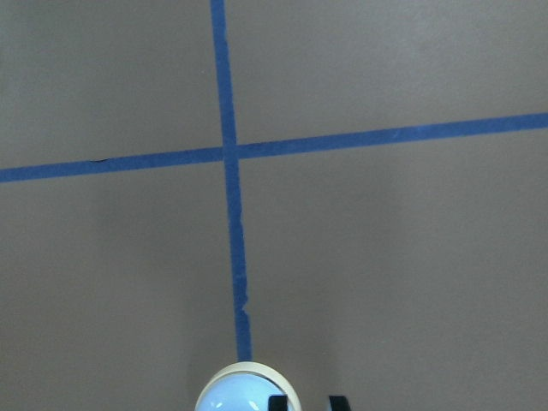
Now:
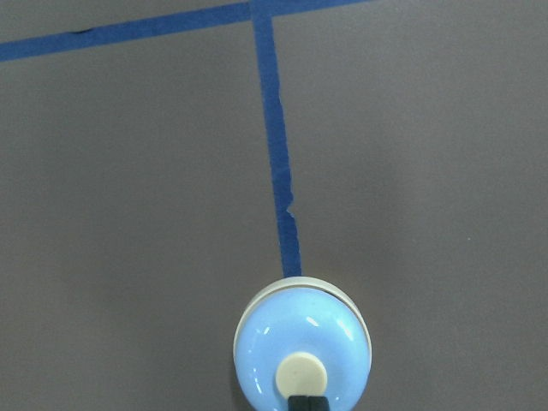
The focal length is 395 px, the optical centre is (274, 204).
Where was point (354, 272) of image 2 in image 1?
[291, 362]
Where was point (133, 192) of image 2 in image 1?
[127, 285]
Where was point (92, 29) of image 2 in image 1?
[106, 159]
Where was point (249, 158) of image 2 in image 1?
[216, 265]
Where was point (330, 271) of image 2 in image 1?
[272, 360]
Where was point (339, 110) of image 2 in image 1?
[286, 233]
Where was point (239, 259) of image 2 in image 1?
[203, 344]
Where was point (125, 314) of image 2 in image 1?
[114, 380]
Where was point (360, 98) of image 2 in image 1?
[303, 225]
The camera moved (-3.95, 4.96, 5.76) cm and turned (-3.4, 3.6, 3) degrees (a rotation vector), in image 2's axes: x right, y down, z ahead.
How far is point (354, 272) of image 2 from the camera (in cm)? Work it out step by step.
In image 1: (291, 362)
Lens distortion: small
With the camera's turn undone = (291, 362) rotated by (3.4, -3.6, -3) degrees = (274, 335)
Parallax in x = 274 − 354 = -80 px
Pixels from centre = 274 − 274 = 0 px
Depth = (focal length × move right − pixels from centre × move ahead) ÷ parallax = (395 × (-3.95) − 0 × 5.76) ÷ (-80) = (-1560.25 − 0) ÷ (-80) = -1560.25 ÷ (-80) = 19.5 cm
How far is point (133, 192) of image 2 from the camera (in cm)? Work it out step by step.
In image 1: (127, 285)
Lens distortion: small
With the camera's turn undone = (127, 285) rotated by (3.4, -3.6, -3) degrees = (104, 271)
Parallax in y = 271 − 192 = 79 px
Pixels from centre = 271 − 204 = 67 px
Depth = (focal length × move down − pixels from centre × move ahead) ÷ parallax = (395 × 4.96 − 67 × 5.76) ÷ 79 = (1959.2 − 385.92) ÷ 79 = 1573.28 ÷ 79 = 19.9 cm
